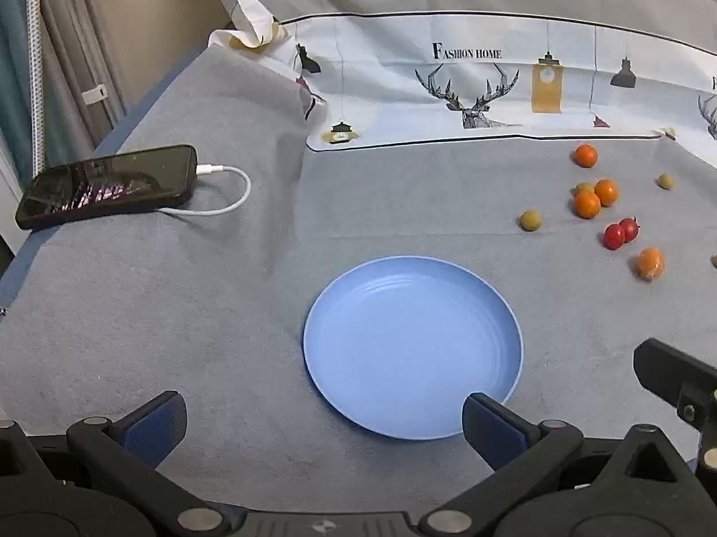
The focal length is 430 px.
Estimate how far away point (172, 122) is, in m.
0.39
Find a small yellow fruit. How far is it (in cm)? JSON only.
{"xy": [531, 219], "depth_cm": 48.7}
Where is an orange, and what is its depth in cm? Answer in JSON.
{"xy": [585, 201], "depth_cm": 48.9}
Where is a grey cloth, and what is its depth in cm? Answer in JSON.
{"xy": [125, 310], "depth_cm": 26.0}
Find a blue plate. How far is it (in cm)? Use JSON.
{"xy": [404, 338], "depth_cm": 39.5}
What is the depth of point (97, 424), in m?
0.09
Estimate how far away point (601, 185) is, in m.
0.50
